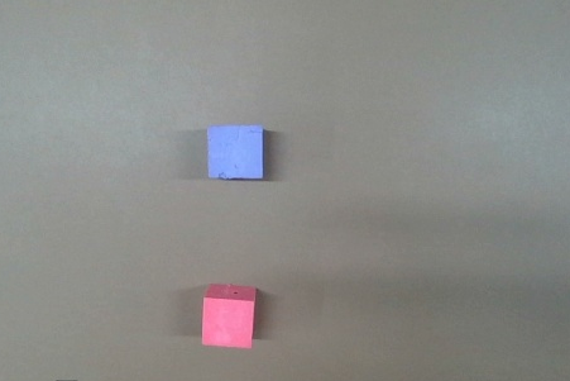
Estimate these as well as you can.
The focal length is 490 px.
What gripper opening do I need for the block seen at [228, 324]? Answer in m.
Around 0.060 metres across.
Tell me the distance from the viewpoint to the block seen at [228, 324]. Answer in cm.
Looks like 58.0 centimetres.
